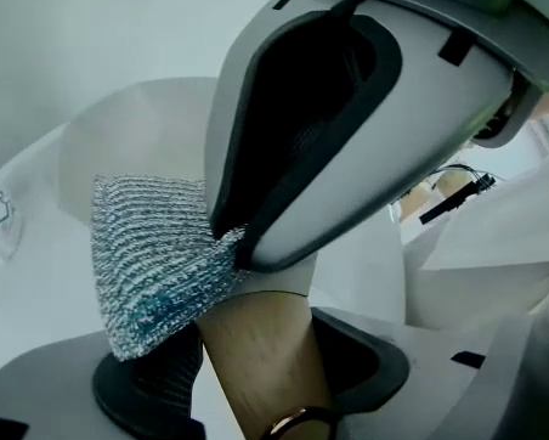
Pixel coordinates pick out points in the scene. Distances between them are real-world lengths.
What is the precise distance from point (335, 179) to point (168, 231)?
7.6cm

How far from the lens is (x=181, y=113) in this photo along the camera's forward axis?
0.239 m

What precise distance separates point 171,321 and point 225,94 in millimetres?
109

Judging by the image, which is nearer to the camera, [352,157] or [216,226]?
[352,157]

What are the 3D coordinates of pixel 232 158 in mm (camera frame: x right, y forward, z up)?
(-18, 77, 27)

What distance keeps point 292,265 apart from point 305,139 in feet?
0.220

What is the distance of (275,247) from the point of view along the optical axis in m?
0.072

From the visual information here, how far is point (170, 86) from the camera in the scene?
0.213 meters

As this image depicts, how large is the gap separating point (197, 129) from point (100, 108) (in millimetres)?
144

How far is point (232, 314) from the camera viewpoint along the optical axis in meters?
0.053

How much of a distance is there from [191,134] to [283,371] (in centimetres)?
30.5

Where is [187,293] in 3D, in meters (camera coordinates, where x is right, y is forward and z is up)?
(-0.033, 0.064, -0.029)

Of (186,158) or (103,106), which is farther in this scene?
(186,158)

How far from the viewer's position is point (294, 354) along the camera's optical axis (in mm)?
50

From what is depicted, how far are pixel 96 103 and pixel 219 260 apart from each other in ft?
0.781

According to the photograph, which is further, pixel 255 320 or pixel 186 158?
pixel 186 158

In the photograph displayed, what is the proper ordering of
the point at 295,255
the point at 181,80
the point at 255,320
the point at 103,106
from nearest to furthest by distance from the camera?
1. the point at 255,320
2. the point at 295,255
3. the point at 103,106
4. the point at 181,80

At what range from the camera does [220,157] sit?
0.266 feet

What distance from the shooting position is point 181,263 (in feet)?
0.228

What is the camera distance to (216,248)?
7.8 cm

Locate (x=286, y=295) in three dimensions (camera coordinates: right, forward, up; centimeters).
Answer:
(0.4, 5.7, -2.5)

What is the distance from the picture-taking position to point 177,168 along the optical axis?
0.227 meters

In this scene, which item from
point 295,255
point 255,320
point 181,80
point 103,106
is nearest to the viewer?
point 255,320
